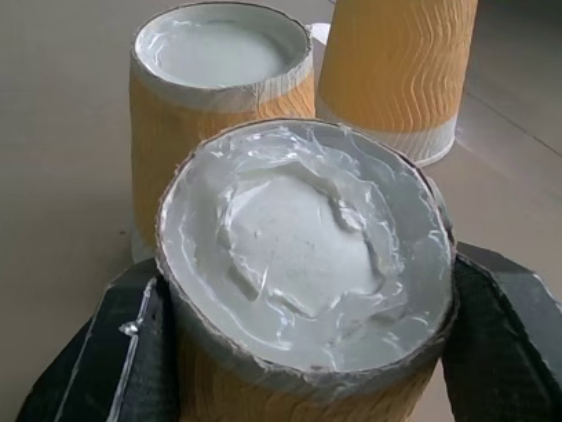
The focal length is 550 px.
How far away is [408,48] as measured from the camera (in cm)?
22.1

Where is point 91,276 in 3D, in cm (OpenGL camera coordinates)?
(-6.8, -2.4, -19.3)

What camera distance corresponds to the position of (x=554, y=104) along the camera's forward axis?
0.286m

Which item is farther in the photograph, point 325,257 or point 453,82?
point 453,82

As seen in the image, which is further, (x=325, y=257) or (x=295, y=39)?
(x=295, y=39)

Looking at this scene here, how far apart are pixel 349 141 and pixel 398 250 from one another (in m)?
0.026

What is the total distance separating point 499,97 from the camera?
0.289 meters

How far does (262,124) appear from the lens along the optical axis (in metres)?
0.106

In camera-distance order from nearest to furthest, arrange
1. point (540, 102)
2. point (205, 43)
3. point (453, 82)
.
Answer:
point (205, 43) → point (453, 82) → point (540, 102)

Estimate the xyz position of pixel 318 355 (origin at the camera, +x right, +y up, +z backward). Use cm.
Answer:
(0.5, -2.0, -7.6)

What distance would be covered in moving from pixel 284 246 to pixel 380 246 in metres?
0.016

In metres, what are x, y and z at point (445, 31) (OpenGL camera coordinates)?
(0.066, 0.072, -0.219)

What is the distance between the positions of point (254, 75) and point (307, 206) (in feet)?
0.220

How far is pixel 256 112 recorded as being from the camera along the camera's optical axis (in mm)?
150

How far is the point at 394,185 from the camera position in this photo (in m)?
0.098

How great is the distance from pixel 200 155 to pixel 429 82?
0.156 m

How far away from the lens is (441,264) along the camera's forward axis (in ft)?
0.292

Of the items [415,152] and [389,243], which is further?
[415,152]

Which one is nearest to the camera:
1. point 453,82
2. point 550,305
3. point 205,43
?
point 550,305

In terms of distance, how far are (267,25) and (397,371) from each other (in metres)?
0.118

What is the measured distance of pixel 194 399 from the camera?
8.8 cm

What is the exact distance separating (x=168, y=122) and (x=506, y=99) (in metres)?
0.204

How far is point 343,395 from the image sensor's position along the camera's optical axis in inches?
3.03
